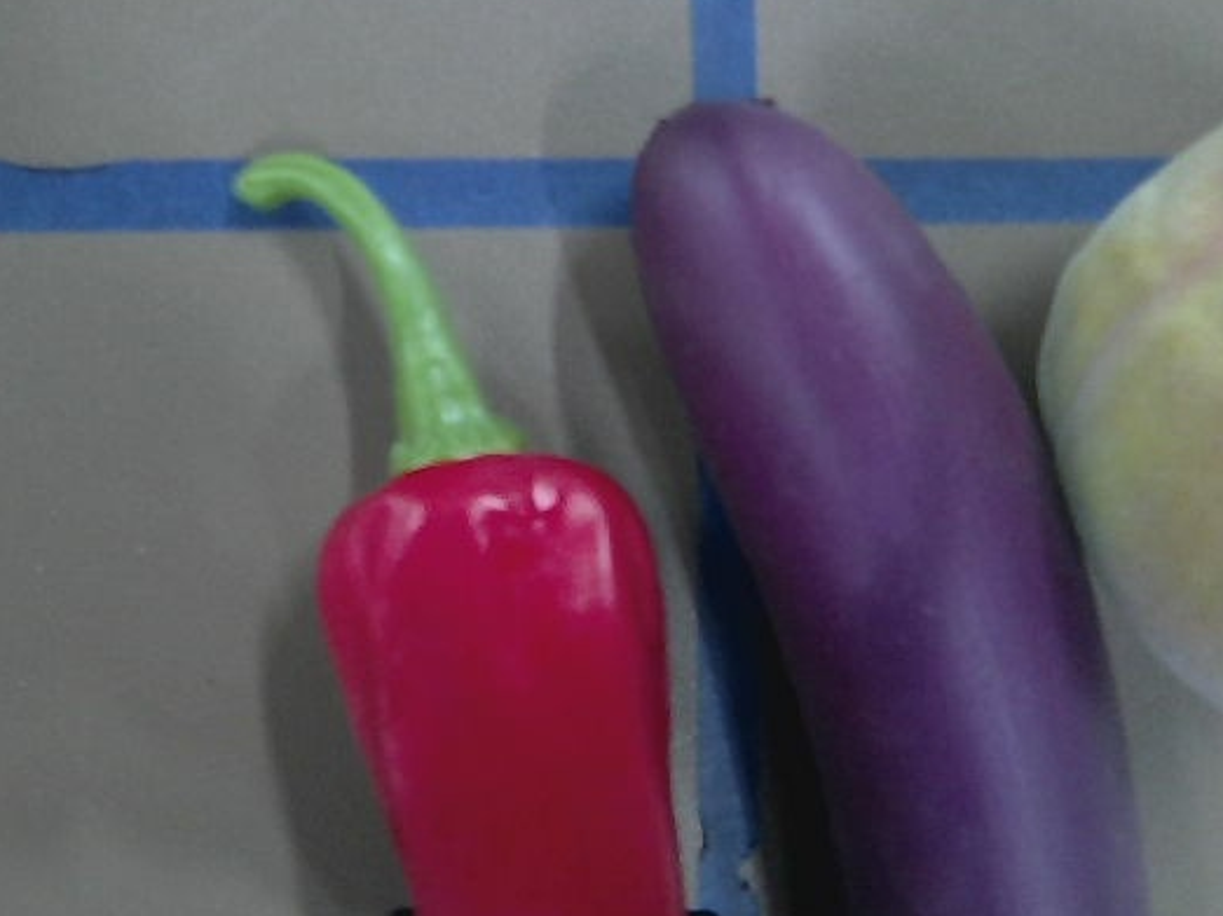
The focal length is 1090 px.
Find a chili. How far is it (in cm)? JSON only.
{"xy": [502, 687], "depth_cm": 12.9}
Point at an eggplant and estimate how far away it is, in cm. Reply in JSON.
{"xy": [877, 523], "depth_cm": 13.3}
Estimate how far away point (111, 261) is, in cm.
15.4
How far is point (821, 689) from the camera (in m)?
0.143
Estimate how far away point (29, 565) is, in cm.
15.5
